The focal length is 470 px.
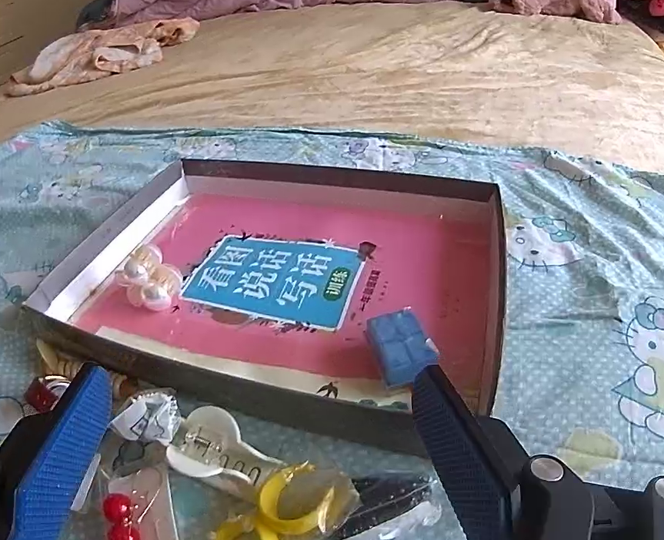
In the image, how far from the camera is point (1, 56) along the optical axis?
182.6 cm

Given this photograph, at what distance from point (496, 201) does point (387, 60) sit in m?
0.540

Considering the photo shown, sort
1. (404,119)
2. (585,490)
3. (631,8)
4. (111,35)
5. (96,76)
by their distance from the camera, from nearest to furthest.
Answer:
(585,490) < (404,119) < (96,76) < (111,35) < (631,8)

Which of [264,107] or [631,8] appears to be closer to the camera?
[264,107]

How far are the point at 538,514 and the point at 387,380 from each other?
0.604 feet

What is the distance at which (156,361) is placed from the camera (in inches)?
9.56

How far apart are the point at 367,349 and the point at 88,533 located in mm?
197

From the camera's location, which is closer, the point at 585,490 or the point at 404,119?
the point at 585,490

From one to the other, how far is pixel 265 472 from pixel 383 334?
0.326 feet

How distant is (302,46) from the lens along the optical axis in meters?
0.922

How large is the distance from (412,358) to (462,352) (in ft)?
0.154

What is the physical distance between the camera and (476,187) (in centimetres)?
37.3

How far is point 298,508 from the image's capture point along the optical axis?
196mm

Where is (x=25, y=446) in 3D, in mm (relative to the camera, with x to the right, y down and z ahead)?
(-59, 36, 75)

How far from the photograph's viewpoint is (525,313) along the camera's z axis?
305 mm

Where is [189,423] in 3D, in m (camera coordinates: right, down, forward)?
(-0.072, 0.080, 0.228)

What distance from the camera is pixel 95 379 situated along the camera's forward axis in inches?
4.04

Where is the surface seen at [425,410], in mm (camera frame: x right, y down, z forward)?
(23, 34, 110)

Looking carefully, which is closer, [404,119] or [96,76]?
[404,119]

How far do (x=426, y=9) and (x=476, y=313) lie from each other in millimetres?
1218

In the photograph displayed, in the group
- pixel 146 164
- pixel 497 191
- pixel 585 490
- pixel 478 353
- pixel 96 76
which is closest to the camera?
pixel 585 490

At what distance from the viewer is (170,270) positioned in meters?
0.322

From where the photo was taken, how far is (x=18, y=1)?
180.0 centimetres
